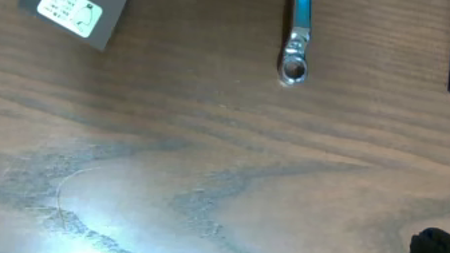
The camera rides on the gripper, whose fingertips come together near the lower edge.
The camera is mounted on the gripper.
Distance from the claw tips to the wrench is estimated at 16 cm.
